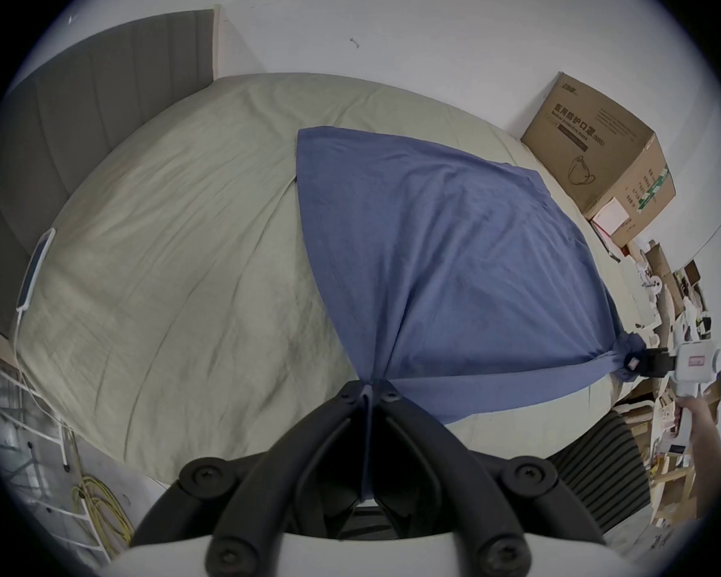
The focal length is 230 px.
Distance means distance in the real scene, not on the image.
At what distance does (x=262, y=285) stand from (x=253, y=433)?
118 millimetres

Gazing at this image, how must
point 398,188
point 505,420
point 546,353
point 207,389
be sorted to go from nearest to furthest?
1. point 207,389
2. point 505,420
3. point 546,353
4. point 398,188

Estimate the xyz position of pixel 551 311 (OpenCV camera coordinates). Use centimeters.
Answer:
(24.5, 3.0, 22.6)

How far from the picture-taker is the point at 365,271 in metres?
0.205

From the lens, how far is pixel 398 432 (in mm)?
68

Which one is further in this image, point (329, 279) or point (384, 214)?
point (384, 214)

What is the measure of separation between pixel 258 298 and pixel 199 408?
0.328ft

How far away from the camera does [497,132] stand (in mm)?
726

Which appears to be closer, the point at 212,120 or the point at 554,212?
the point at 212,120

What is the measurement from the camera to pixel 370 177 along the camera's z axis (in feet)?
0.923

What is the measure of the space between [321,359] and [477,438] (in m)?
0.153

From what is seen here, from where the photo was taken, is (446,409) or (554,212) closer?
(446,409)

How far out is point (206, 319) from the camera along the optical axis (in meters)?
0.159

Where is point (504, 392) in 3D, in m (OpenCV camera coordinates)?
(0.128, 0.093, 0.164)

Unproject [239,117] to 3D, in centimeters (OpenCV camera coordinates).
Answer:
(-24.9, -34.8, 34.1)

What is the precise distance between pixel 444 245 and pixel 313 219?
144 millimetres

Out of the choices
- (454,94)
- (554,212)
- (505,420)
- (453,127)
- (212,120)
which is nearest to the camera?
(505,420)

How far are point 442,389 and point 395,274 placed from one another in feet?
0.352

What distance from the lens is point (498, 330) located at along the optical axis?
0.200m

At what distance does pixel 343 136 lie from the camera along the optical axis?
1.062 feet

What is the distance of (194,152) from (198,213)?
172 millimetres

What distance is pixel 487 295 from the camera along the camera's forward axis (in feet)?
0.713

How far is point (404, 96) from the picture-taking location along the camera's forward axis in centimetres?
63.9
